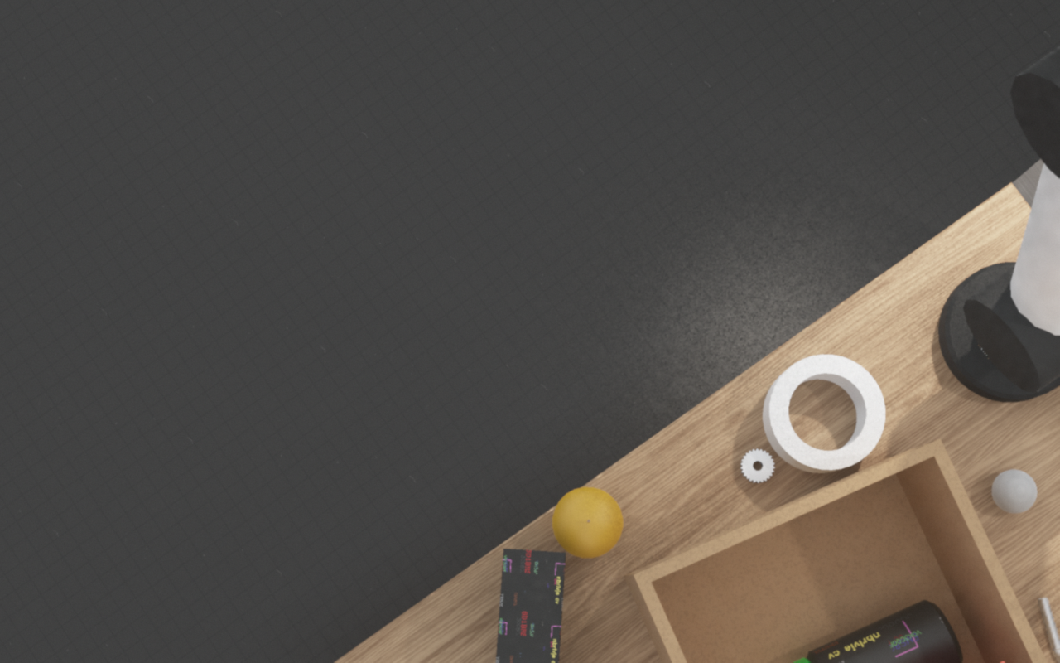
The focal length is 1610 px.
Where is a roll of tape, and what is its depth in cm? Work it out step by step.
Pixel: (860, 397)
Opposite edges: (777, 452), (871, 376)
Size in pixels = sqrt((871 - 777)^2 + (452 - 376)^2) = 121 px
Actual size ≈ 11.8 cm
Distance = focal length * actual size / size in pixels = 1610 * 11.8 / 121 = 157.0 cm
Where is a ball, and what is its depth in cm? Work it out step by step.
Pixel: (1014, 491)
Opposite edges: (991, 491), (1036, 491)
Size in pixels = 1036 - 991 = 45 px
Actual size ≈ 4.2 cm
Distance = focal length * actual size / size in pixels = 1610 * 4.2 / 45 = 150.3 cm
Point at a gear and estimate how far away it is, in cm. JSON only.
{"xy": [763, 462], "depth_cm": 159.2}
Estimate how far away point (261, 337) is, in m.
2.32
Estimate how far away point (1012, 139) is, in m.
2.36
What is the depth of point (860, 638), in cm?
151.8
